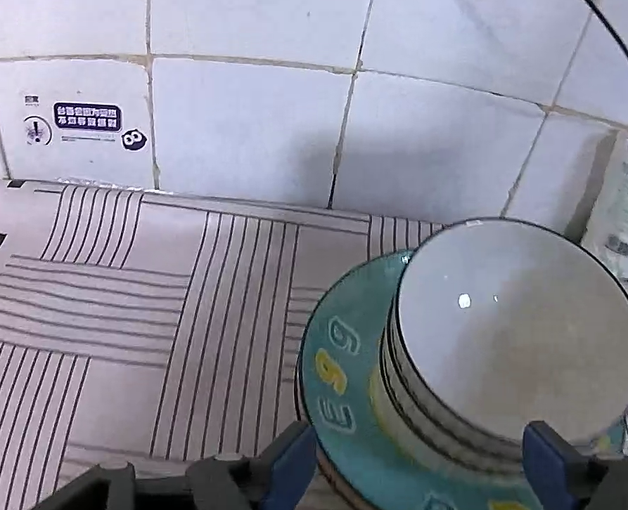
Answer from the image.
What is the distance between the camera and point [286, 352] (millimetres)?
Depth: 324 mm.
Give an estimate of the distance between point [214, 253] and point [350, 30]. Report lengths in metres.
~0.180 m
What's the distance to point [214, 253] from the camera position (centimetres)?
Approximately 37.9 cm.
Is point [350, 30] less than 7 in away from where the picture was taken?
No
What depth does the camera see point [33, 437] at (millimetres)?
Roughly 259 mm.
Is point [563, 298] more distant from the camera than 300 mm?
No
